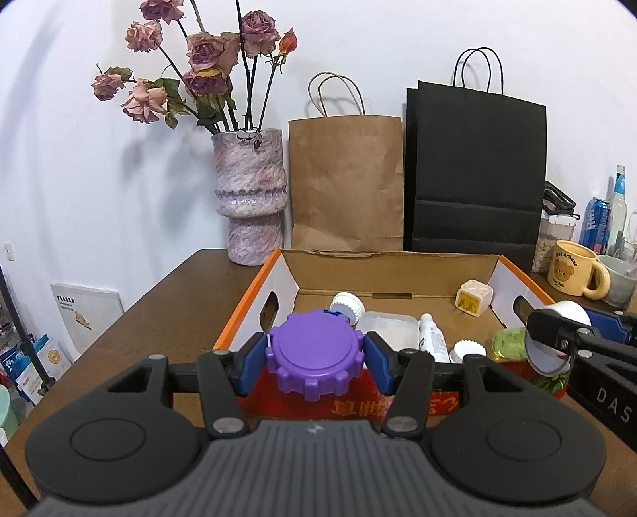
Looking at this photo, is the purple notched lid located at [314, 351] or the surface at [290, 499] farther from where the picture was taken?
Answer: purple notched lid located at [314, 351]
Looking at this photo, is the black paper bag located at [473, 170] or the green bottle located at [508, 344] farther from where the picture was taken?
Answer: black paper bag
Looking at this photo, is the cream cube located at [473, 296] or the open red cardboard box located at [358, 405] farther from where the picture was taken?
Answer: cream cube
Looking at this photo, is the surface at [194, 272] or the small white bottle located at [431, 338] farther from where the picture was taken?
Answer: surface at [194, 272]
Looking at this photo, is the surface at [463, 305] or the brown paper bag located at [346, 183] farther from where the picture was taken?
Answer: brown paper bag located at [346, 183]
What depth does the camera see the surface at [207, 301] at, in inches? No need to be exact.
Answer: 17
